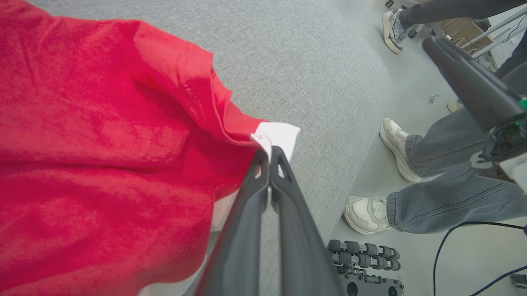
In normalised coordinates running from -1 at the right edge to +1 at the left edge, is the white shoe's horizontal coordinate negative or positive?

negative

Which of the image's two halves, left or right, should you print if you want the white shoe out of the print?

left

